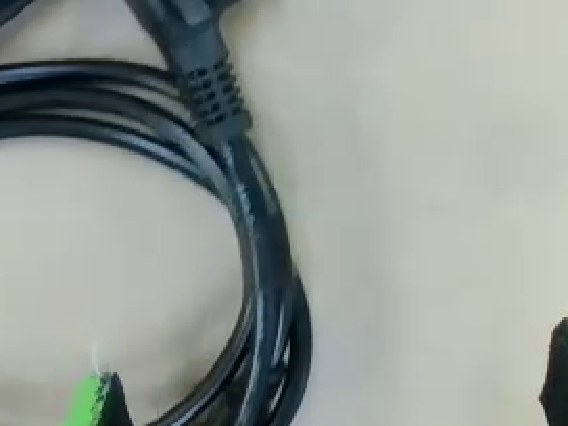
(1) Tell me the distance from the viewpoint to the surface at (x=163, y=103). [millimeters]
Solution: 208 millimeters
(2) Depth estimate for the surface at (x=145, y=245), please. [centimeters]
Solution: 22 centimeters
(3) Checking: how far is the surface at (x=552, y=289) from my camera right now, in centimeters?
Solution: 23 centimeters
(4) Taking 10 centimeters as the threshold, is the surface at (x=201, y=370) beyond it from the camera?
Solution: Yes
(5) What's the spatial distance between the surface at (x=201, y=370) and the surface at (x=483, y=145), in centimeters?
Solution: 11 centimeters
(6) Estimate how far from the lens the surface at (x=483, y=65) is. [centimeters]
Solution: 21 centimeters
